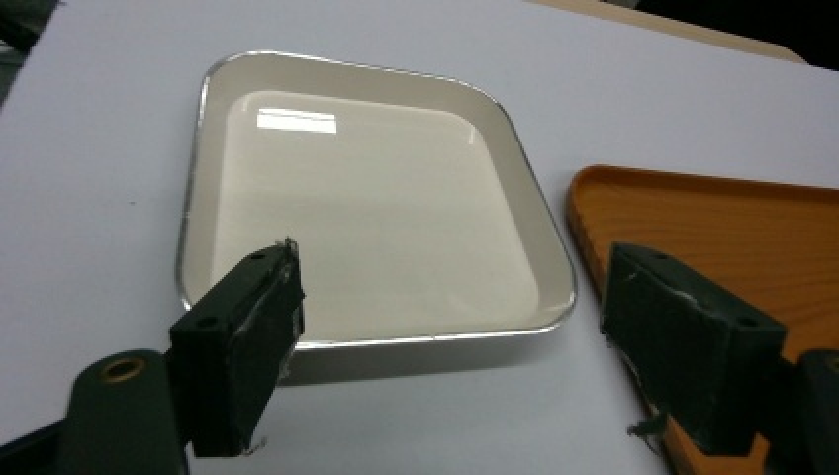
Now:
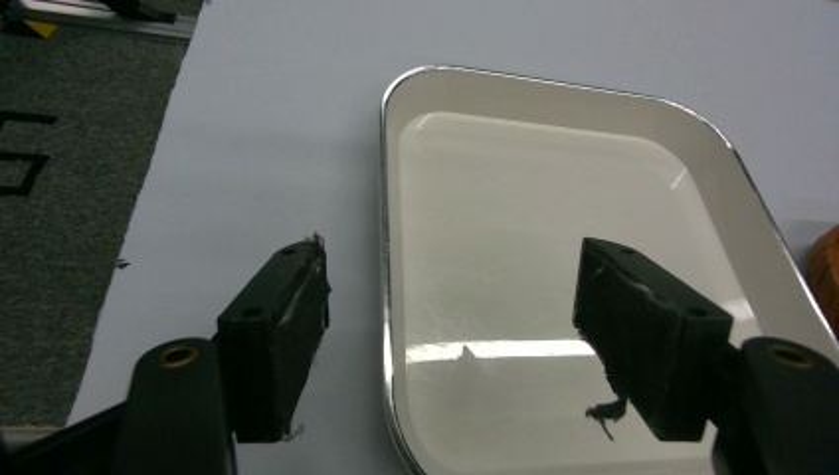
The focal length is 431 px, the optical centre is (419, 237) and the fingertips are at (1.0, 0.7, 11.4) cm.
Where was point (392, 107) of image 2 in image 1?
[212, 89]
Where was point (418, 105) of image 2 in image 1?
[241, 86]
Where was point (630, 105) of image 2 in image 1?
[431, 85]
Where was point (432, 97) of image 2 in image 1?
[254, 79]
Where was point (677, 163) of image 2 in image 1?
[474, 131]
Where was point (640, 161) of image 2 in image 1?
[444, 130]
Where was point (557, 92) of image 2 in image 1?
[366, 73]
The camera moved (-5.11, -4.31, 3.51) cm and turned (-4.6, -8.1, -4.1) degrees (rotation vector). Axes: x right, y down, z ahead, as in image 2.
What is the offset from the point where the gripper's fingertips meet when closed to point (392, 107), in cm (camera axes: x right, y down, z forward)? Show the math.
Same point in image 1: (212, 89)
Lens distortion: small
Without the rotation = (212, 89) rotated by (4.6, 8.1, 4.1) degrees = (289, 46)
Shift in x = 289 - 392 = -103 px
Pixels from centre = 289 - 419 = -130 px
Depth = (focal length * move right - pixels from centre * move ahead) / shift = (431 * (-5.11) - (-130) * 3.51) / (-103) = (-2202.41 - (-456.3)) / (-103) = -1746.11 / (-103) = 17.0 cm
Right of the camera = (x - centre x) * depth / focal length = (392 - 419) * 17.0 / 431 = -1.1 cm
Down from the camera = (y - centre y) * depth / focal length = (107 - 237) * 17.0 / 431 = -5.1 cm
Offset = (right, down, depth) - fingertips = (-1.1, -5.1, 17.0) - (1.0, 0.7, 11.4) = (-2.1, -5.8, 5.6) cm
If I closed now, would that point be between the fingertips? no
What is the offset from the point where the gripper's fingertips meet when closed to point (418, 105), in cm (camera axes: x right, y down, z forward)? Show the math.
Same point in image 1: (241, 86)
Lens distortion: small
Without the rotation = (241, 86) rotated by (4.6, 8.1, 4.1) degrees = (316, 44)
Shift in x = 316 - 418 = -102 px
Pixels from centre = 316 - 419 = -103 px
Depth = (focal length * move right - pixels from centre * move ahead) / shift = (431 * (-5.11) - (-103) * 3.51) / (-102) = (-2202.41 - (-361.53)) / (-102) = -1840.88 / (-102) = 18.0 cm
Right of the camera = (x - centre x) * depth / focal length = (418 - 419) * 18.0 / 431 = 0.0 cm
Down from the camera = (y - centre y) * depth / focal length = (105 - 237) * 18.0 / 431 = -5.5 cm
Offset = (right, down, depth) - fingertips = (0.0, -5.5, 18.0) - (1.0, 0.7, 11.4) = (-1.0, -6.2, 6.6) cm
If I closed now, would that point be between the fingertips? no
